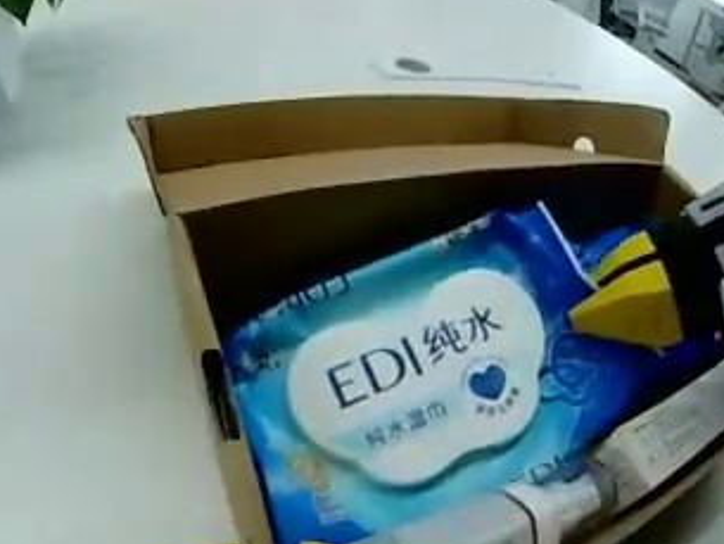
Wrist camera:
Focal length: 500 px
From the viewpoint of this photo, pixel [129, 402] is 209 mm away.
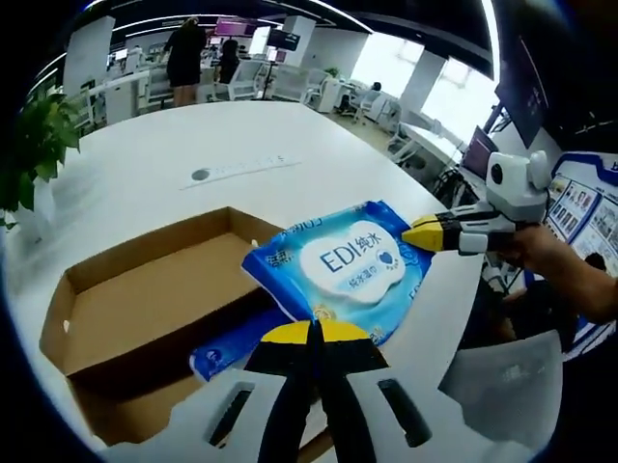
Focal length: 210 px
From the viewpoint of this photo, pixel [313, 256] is 152 mm away.
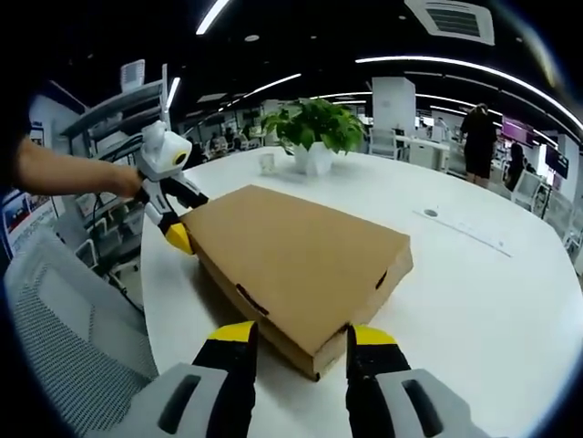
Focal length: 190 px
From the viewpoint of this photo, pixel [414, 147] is 2368 mm away.
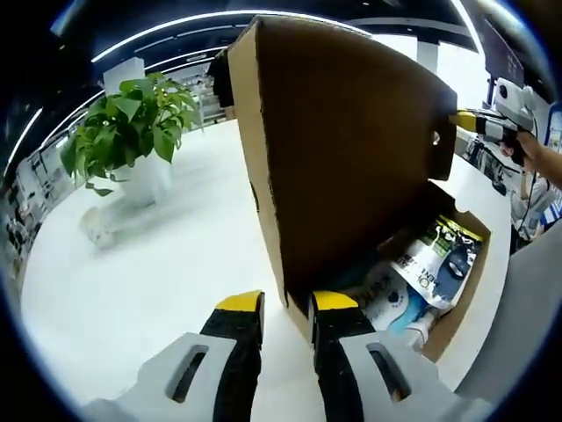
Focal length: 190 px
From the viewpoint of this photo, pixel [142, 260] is 253 mm away.
